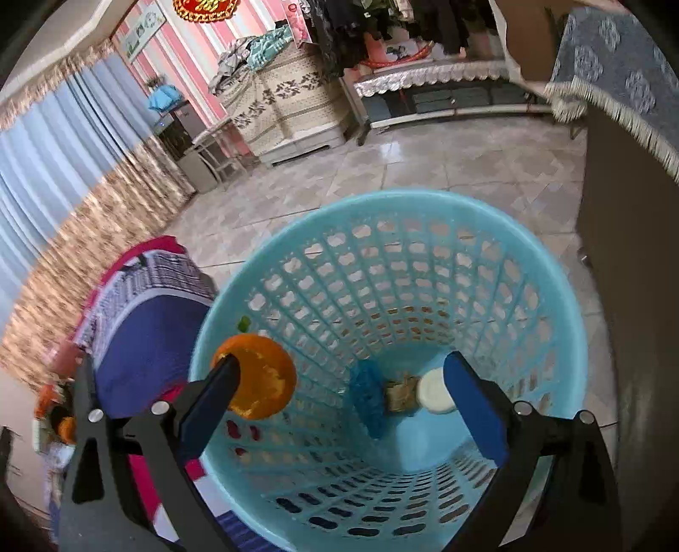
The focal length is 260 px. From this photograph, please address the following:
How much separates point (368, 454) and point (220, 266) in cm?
124.5

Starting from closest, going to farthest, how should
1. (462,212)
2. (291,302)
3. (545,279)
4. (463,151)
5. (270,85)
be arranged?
(545,279) < (462,212) < (291,302) < (463,151) < (270,85)

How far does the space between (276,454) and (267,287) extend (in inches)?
5.69

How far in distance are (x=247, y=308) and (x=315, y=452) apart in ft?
0.505

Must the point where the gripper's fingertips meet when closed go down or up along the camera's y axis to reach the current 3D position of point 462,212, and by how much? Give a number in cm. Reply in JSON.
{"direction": "up", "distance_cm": 8.4}

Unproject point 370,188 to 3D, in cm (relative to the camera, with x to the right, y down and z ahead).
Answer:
(14.0, -42.5, 118.1)

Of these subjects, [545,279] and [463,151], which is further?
[463,151]

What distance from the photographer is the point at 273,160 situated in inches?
73.97

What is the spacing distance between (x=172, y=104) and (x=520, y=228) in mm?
2989

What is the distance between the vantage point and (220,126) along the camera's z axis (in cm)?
183.0

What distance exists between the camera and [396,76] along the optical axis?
1.252 metres

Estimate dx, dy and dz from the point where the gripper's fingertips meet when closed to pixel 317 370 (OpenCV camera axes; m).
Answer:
(-0.028, 0.069, 0.159)

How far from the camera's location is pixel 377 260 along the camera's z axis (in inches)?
9.77

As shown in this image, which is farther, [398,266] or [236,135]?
[236,135]

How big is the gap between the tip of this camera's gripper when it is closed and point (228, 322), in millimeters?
115

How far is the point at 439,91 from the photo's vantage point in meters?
1.256

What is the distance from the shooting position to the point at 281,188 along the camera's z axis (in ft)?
5.250

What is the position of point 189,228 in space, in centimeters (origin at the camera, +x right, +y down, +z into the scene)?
(-131.6, -44.0, 197.4)

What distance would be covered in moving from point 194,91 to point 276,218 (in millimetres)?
1992

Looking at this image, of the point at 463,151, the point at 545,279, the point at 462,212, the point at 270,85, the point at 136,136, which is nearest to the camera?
the point at 545,279

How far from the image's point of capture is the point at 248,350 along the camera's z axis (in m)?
0.108

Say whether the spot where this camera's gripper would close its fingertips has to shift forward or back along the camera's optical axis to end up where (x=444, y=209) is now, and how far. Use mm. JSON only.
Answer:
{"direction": "forward", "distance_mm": 49}

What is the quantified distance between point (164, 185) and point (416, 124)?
8.333 ft

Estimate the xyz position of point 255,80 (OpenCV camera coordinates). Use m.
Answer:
(-0.574, -1.338, 1.326)

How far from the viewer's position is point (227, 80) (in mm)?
1322

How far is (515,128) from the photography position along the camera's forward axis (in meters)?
1.105
